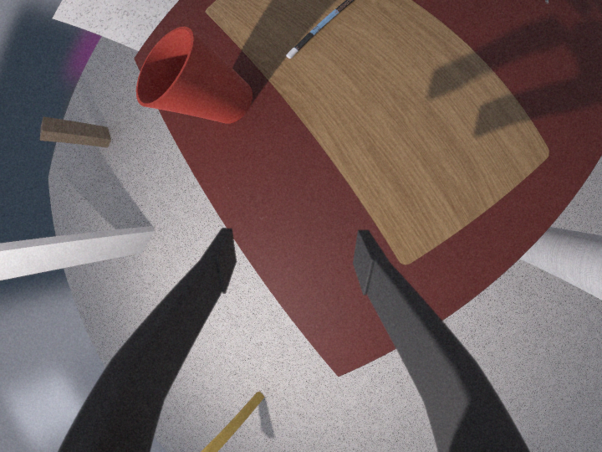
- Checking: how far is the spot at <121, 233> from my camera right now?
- I'd estimate 46.8 inches.
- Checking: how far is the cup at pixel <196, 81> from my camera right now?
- I'd estimate 6.4 inches.
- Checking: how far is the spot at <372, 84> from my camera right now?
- I'd estimate 7.9 inches.
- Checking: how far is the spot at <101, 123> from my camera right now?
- I'd estimate 70.1 inches.
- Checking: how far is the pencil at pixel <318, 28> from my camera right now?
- I'd estimate 8.1 inches.
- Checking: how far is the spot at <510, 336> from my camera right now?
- I'd estimate 28.2 inches.
